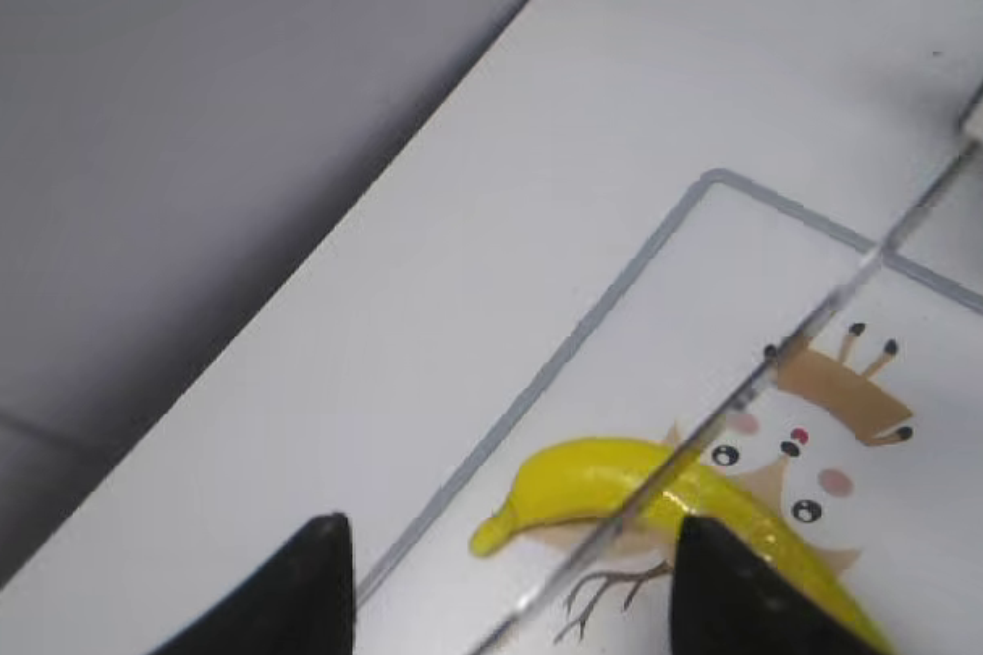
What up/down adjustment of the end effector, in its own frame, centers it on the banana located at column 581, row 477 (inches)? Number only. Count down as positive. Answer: 3.4
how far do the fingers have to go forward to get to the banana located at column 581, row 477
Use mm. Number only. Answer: 190
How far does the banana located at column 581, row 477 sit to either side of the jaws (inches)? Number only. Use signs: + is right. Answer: 1.3
